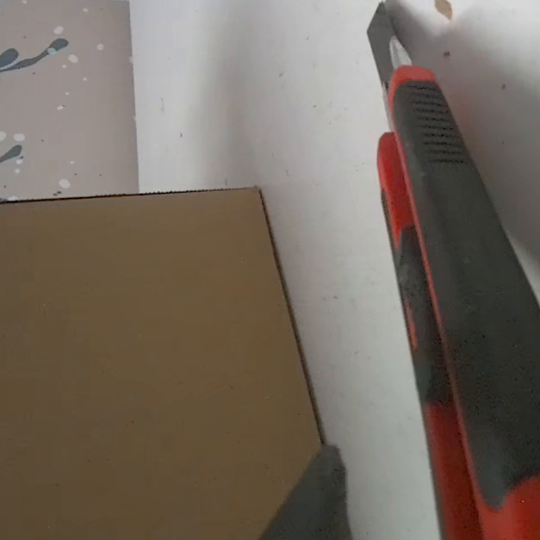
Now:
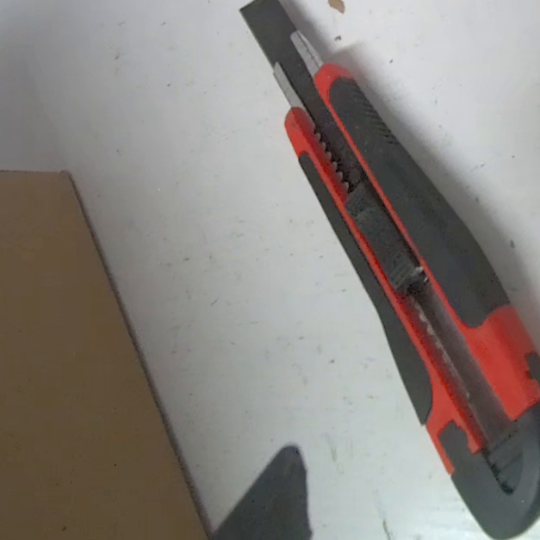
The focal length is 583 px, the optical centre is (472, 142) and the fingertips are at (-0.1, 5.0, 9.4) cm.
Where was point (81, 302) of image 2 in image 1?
[259, 325]
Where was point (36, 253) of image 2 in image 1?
[224, 274]
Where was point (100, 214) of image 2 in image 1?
[279, 232]
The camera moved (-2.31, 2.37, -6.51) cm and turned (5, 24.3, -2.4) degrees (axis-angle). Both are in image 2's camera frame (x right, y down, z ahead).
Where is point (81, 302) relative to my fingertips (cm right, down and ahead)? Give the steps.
In image 1: (259, 325)
Lens distortion: small
Without the rotation = (259, 325) rotated by (-5, -24.3, 2.4) degrees = (-130, 435)
Disparity in x = -130 - 81 = -211 px
Pixels from centre = -130 - 472 = -602 px
Depth = (focal length * move right - pixels from centre * move ahead) / disparity = (583 * (-2.31) - (-602) * (-6.51)) / (-211) = (-1346.73 - 3919.02) / (-211) = -5265.75 / (-211) = 25.0 cm
Right of the camera ~ -16.9 cm
Down from the camera ~ 6.5 cm
From the fingertips = (right, down, depth) - fingertips = (-16.9, 6.5, 25.0) - (-0.1, 5.0, 9.4) = (-16.8, 1.5, 15.6) cm
Would the fingertips close on that exact spot? no
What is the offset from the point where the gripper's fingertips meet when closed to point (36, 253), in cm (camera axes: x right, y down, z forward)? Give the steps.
In image 1: (224, 274)
Lens distortion: small
Without the rotation = (224, 274) rotated by (-5, -24.3, 2.4) degrees = (-187, 368)
Disparity in x = -187 - 36 = -223 px
Pixels from centre = -187 - 472 = -659 px
Depth = (focal length * move right - pixels from centre * move ahead) / disparity = (583 * (-2.31) - (-659) * (-6.51)) / (-223) = (-1346.73 - 4290.09) / (-223) = -5636.82 / (-223) = 25.3 cm
Right of the camera ~ -19.1 cm
Down from the camera ~ 4.5 cm
From the fingertips = (right, down, depth) - fingertips = (-19.1, 4.5, 25.3) - (-0.1, 5.0, 9.4) = (-19.0, -0.5, 15.9) cm
Would the fingertips close on that exact spot? no
